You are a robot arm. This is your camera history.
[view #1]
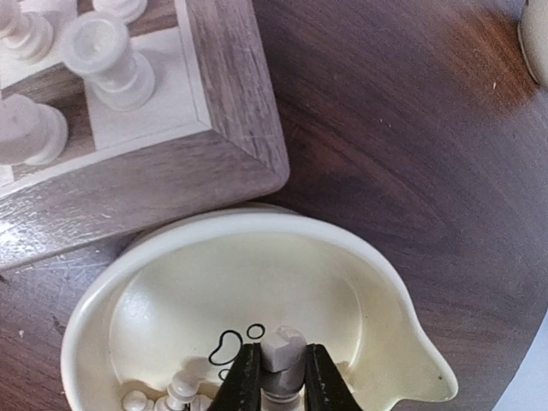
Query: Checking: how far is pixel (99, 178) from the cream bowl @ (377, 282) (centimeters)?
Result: about 9.4 cm
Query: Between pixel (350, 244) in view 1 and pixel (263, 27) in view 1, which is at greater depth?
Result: pixel (263, 27) in view 1
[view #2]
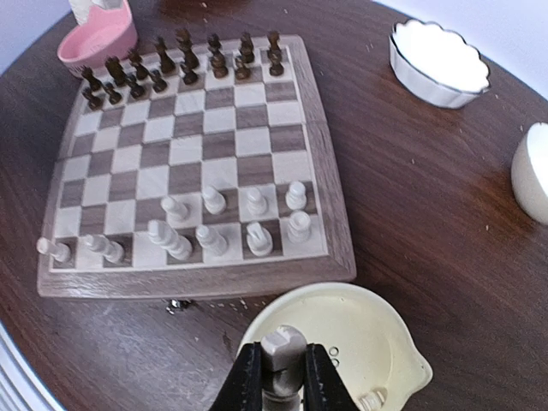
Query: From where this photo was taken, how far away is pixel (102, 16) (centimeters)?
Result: about 34.7 cm
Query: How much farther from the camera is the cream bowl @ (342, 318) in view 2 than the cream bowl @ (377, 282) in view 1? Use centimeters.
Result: 11.4 cm
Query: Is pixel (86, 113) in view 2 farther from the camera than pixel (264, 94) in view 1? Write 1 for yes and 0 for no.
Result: 1
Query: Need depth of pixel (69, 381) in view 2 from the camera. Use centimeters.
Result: about 19.0 cm
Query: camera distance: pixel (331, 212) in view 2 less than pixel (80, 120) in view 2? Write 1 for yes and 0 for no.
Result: 1
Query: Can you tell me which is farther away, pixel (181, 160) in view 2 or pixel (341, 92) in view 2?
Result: pixel (341, 92) in view 2
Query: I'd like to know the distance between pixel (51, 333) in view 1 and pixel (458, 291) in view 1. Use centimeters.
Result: about 22.0 cm
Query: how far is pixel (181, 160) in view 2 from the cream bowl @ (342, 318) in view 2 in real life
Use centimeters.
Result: about 18.9 cm
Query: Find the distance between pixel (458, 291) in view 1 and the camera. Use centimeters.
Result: about 15.3 cm
